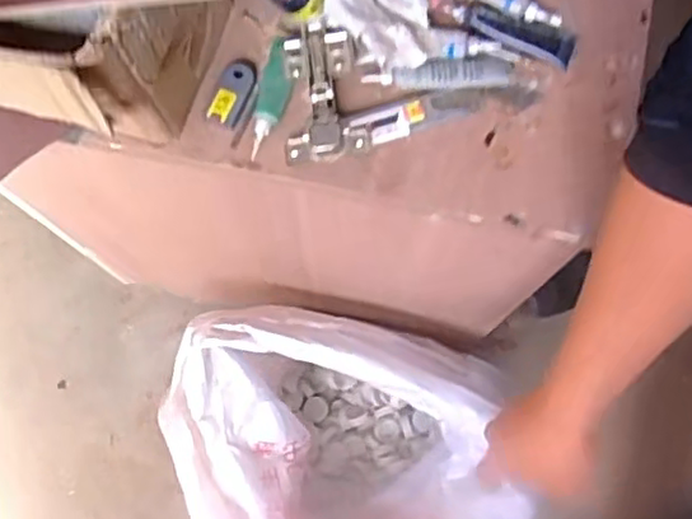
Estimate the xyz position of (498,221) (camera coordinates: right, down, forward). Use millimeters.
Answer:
(108, -27, 540)

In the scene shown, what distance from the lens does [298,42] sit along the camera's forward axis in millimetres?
543

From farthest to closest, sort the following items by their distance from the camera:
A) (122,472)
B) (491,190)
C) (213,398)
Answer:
(122,472) > (213,398) > (491,190)

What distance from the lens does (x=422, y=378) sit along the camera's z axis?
859 mm

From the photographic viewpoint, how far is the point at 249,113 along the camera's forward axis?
547 millimetres

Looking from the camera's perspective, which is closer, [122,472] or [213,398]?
[213,398]

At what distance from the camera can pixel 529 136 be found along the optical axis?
0.547m

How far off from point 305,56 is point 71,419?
104.8 centimetres

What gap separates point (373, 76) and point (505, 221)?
5.54 inches

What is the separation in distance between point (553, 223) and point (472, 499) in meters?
0.526

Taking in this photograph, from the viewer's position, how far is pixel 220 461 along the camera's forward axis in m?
0.937

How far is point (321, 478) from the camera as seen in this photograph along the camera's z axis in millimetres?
1100

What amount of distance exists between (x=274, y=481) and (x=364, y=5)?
0.608 m

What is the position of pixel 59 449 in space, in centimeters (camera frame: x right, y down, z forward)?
(-51.1, 33.9, 133.5)

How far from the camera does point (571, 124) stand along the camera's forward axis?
550mm

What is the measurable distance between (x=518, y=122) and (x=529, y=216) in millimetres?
69

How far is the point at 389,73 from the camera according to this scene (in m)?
0.539

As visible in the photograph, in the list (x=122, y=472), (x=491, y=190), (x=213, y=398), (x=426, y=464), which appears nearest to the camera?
(x=491, y=190)

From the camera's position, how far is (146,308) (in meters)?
1.422

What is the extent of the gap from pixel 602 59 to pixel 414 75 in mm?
144

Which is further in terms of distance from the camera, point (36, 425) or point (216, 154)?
point (36, 425)

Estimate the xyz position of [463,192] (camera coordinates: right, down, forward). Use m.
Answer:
(0.083, -0.047, 0.539)
